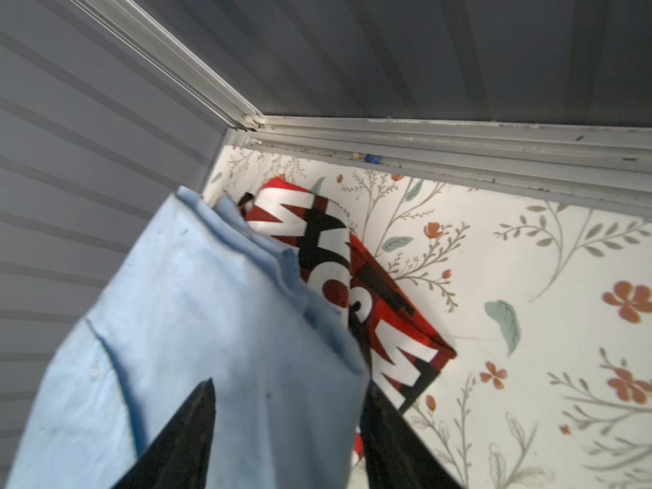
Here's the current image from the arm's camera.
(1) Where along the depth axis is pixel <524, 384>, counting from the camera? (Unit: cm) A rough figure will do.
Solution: 16 centimetres.
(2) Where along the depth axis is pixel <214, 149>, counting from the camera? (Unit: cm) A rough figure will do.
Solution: 44 centimetres.
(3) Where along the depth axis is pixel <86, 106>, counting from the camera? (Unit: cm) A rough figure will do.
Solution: 30 centimetres.
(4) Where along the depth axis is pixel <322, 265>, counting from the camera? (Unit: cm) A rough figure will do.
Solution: 17 centimetres.
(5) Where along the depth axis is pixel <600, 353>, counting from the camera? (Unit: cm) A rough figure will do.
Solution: 15 centimetres.
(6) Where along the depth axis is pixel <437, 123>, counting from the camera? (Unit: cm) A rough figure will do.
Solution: 27 centimetres.
